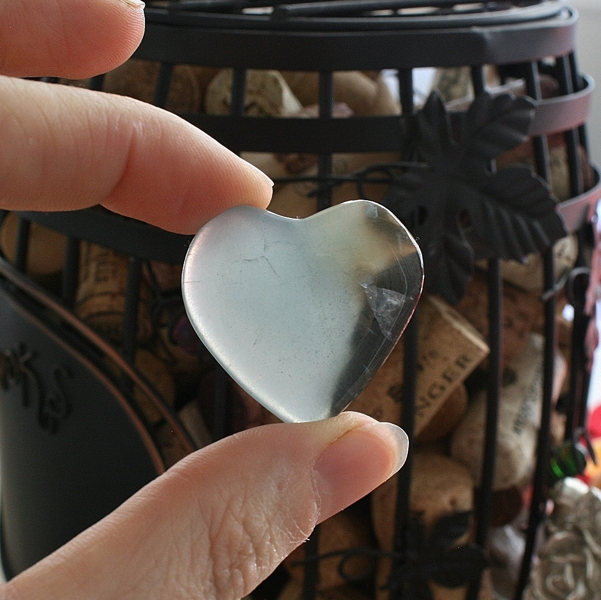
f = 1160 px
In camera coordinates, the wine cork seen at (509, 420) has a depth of 0.28 m.
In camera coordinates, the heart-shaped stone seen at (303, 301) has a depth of 0.18 m.
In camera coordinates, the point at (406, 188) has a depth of 0.24 m.
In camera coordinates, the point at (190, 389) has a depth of 0.27 m.
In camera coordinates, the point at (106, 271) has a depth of 0.26 m.
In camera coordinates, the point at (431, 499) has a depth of 0.26 m.
